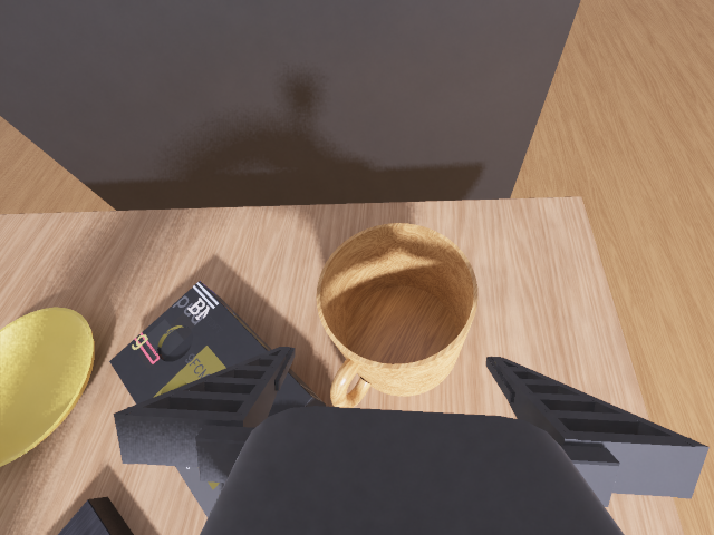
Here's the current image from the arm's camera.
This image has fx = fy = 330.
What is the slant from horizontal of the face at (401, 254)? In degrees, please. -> 90 deg
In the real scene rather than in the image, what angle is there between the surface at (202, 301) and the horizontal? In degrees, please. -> 0 deg
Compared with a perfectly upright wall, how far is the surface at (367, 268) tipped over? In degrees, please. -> 0 deg
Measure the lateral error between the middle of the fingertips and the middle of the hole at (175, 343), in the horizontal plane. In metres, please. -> 0.19 meters
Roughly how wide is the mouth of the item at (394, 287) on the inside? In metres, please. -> 0.09 meters
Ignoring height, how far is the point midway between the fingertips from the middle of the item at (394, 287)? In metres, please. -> 0.05 meters
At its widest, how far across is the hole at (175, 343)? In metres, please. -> 0.03 meters
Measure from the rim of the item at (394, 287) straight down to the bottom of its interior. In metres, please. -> 0.09 meters
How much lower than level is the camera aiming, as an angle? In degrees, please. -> 59 deg
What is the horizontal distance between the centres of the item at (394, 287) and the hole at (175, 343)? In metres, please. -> 0.18 meters
